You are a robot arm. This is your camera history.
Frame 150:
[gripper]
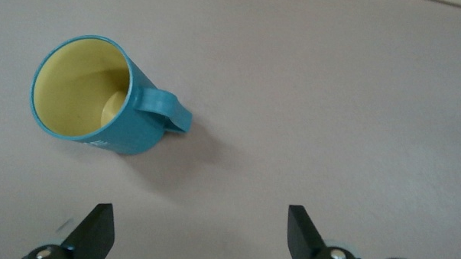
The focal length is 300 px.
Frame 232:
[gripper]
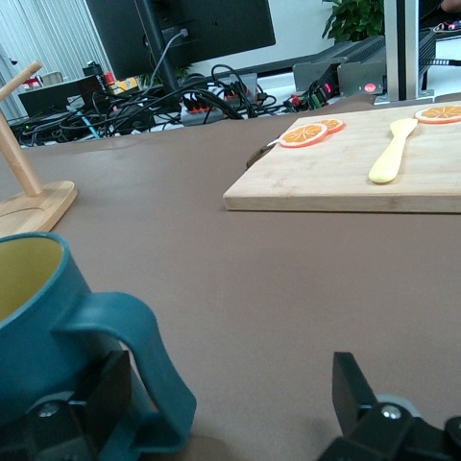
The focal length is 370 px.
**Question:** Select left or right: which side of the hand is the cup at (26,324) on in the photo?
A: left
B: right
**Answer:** A

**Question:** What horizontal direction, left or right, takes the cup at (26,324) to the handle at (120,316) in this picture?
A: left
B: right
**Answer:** B

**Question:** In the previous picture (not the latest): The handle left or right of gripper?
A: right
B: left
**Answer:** B

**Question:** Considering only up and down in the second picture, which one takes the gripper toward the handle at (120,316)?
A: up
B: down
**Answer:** A

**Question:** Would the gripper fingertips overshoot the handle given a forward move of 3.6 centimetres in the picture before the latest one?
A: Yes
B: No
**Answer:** B

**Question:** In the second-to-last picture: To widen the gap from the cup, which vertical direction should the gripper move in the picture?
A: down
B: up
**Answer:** A

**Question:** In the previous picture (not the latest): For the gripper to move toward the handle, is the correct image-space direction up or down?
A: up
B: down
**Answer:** A

